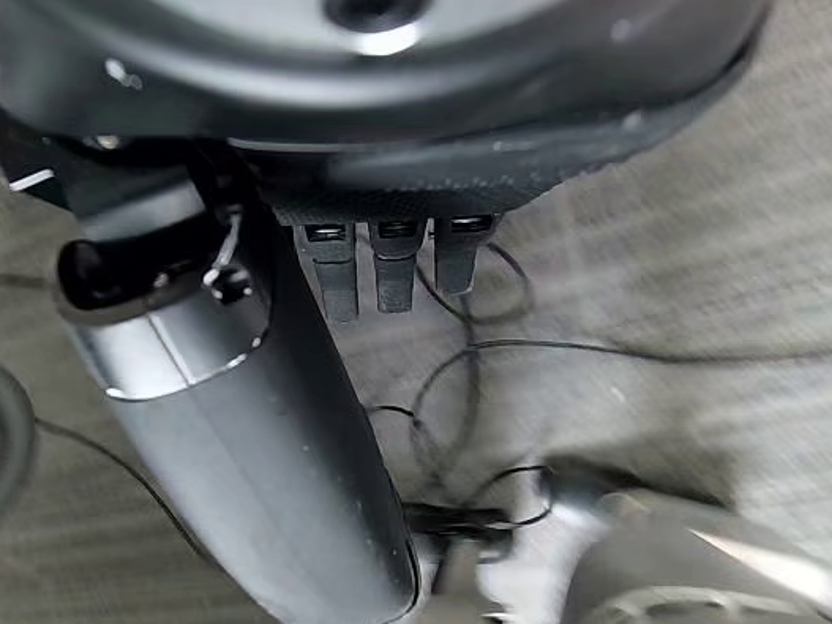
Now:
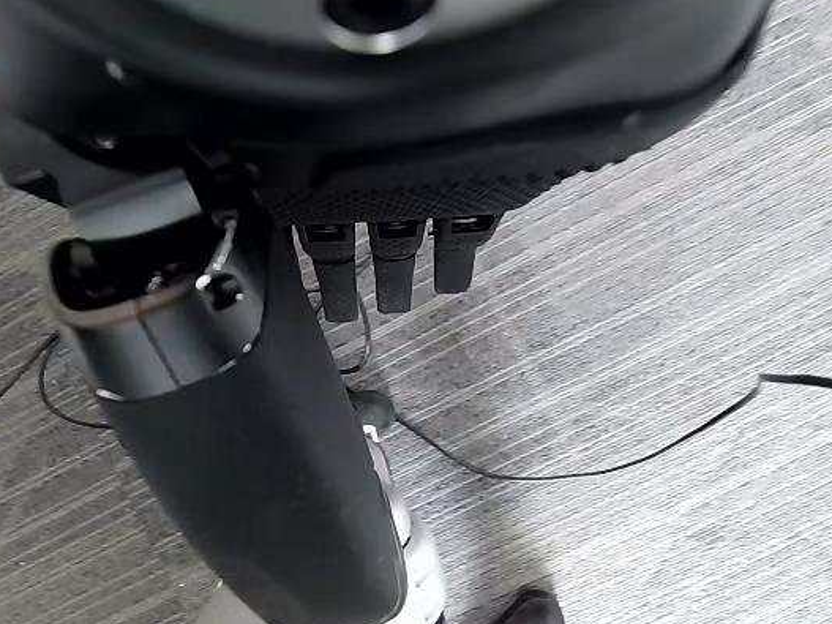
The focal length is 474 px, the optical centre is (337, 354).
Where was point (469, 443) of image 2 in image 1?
[499, 313]
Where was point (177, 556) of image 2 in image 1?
hidden
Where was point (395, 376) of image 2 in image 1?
hidden
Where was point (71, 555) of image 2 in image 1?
hidden
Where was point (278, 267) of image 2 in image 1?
on the gripper
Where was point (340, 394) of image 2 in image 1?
on the gripper
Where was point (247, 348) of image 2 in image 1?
on the gripper
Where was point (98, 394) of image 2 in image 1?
on the gripper
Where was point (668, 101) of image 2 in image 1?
on the gripper
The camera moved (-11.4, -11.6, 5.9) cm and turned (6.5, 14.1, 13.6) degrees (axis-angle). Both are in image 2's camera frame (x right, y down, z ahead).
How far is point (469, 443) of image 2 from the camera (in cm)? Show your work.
Same point in image 1: (499, 313)
Lens distortion: small
With the camera's turn undone = (499, 313) rotated by (-6.5, -14.1, -13.6) degrees = (370, 346)
Shift in x = 370 − 469 = -99 px
Pixels from centre = 370 − 337 = 33 px
Depth = (focal length × move right − pixels from centre × move ahead) ÷ shift = (474 × (-11.4) − 33 × 5.9) ÷ (-99) = (-5403.6 − 194.7) ÷ (-99) = -5598.3 ÷ (-99) = 56.5 cm
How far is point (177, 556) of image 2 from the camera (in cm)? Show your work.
Same point in image 1: hidden, so can't triangulate
Depth ≈ 59.7 cm
